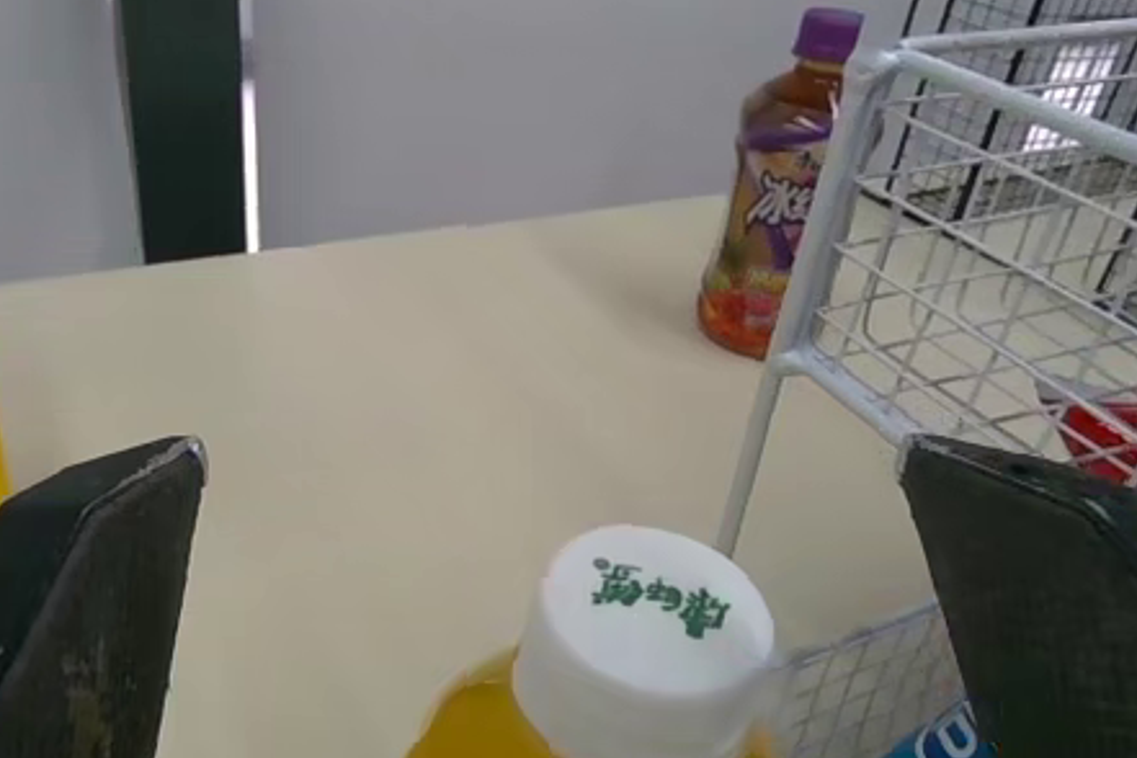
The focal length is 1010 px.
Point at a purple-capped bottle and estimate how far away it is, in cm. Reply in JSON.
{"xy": [777, 181], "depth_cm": 43.5}
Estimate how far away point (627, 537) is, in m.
0.131
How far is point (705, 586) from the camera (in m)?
0.125
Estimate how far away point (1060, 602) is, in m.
0.075
